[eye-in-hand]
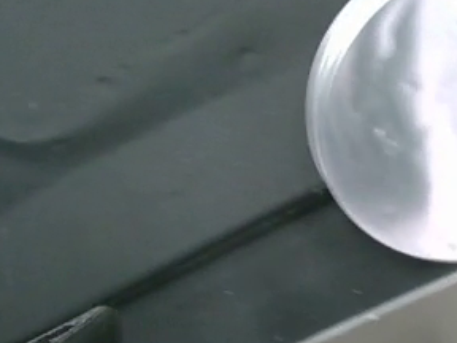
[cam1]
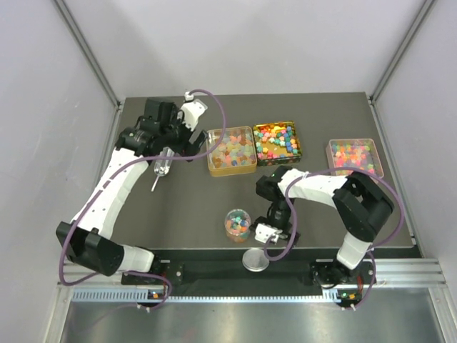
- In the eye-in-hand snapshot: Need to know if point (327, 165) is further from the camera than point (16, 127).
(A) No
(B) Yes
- A
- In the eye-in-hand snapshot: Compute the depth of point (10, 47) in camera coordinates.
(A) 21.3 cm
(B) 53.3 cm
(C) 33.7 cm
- A
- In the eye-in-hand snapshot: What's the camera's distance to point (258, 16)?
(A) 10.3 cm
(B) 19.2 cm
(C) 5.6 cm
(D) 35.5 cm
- B
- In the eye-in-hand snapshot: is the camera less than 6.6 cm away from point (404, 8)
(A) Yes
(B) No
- B
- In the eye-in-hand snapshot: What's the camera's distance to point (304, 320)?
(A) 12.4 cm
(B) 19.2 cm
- B
